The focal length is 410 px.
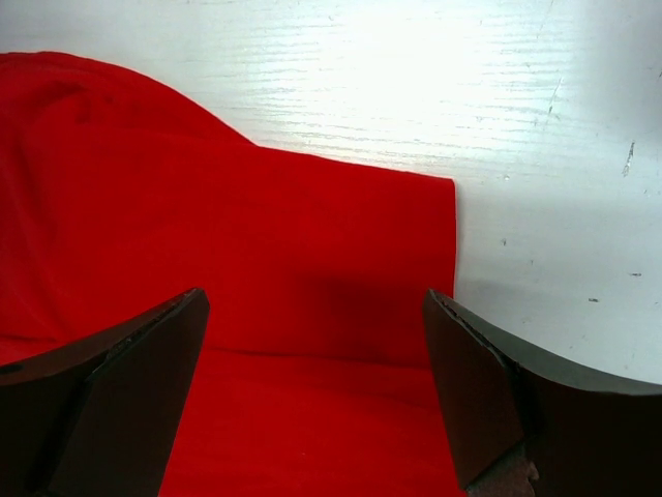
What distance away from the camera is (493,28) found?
0.609 ft

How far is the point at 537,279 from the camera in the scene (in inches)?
8.07

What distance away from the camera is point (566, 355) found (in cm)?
21.0

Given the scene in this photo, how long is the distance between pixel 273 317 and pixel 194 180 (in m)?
0.093

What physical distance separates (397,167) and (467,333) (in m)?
0.126

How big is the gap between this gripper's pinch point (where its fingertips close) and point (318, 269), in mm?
81

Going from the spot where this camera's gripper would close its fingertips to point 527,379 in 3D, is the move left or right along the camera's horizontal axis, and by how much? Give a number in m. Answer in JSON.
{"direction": "right", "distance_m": 0.042}

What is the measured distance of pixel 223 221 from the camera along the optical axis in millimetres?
237

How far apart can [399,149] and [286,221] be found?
0.239 ft

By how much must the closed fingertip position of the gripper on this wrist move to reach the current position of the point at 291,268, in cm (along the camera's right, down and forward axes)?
(-1.7, -0.9, 8.5)

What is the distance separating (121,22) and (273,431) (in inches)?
10.45

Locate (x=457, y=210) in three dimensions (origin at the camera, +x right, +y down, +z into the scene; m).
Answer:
(0.065, -0.023, 0.208)

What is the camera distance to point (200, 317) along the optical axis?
0.144 m

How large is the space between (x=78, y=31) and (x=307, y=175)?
0.167 meters

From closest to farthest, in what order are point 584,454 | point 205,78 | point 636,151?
1. point 584,454
2. point 636,151
3. point 205,78

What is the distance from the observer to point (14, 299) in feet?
0.956

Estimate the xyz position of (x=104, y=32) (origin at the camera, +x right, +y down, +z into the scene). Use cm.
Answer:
(-13.4, -13.1, 23.6)

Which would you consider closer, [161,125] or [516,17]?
[516,17]

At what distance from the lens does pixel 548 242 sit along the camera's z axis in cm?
20.0

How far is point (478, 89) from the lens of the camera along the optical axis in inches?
7.61

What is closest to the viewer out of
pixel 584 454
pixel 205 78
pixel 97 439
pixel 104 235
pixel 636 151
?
pixel 584 454

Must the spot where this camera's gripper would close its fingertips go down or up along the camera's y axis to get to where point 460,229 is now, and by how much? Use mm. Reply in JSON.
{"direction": "up", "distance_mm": 30}

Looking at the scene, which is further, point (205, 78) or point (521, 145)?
point (205, 78)

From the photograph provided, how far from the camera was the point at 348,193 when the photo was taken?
21.8cm

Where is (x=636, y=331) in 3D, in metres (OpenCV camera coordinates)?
(0.151, 0.038, 0.198)

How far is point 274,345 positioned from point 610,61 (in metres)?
0.223
